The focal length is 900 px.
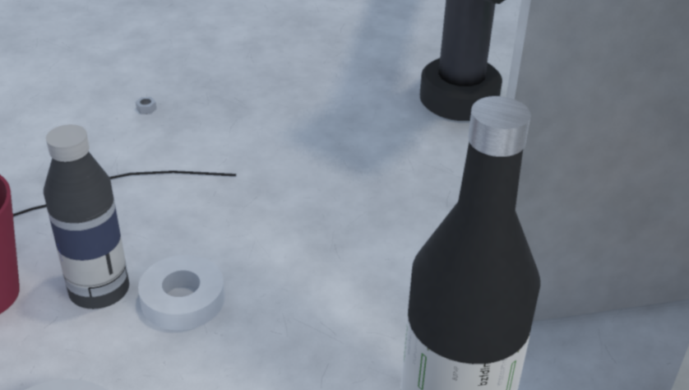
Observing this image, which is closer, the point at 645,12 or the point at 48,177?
the point at 645,12

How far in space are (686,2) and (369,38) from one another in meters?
0.582

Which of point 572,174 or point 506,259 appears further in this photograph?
point 572,174

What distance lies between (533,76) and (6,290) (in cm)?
45.8

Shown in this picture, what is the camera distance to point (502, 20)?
1.168 meters

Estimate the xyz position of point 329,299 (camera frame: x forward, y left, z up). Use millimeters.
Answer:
(769, 13, -90)

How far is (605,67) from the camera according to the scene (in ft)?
1.965

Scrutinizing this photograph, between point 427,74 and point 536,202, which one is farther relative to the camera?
point 427,74

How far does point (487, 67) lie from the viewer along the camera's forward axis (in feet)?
3.301

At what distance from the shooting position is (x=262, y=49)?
1.096 metres

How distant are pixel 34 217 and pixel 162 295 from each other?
185 mm

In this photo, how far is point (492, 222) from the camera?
19.04 inches

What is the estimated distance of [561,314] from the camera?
2.470 ft

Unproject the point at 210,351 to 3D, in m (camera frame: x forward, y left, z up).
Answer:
(0.722, 0.108, -0.126)

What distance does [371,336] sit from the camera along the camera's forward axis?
738mm

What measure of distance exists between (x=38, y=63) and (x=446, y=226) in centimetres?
71.9

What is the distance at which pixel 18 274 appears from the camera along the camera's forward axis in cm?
76.3
